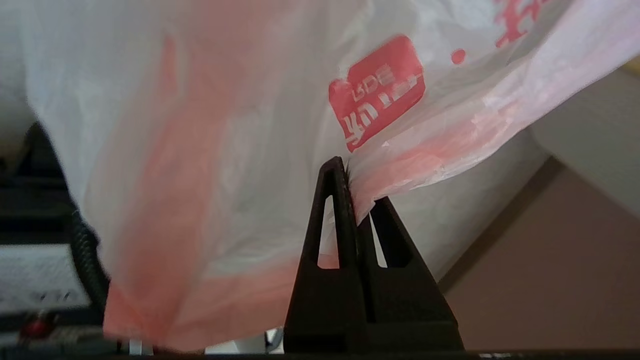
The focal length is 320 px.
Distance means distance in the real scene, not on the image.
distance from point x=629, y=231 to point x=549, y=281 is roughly 0.206 metres
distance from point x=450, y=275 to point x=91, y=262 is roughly 1.023 metres
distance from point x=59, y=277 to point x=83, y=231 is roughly 0.055 metres
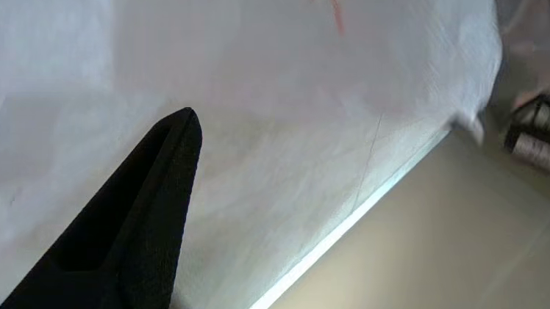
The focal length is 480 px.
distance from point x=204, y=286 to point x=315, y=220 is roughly 0.214 metres
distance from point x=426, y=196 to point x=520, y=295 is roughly 0.253 metres
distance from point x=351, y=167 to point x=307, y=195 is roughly 0.095 metres
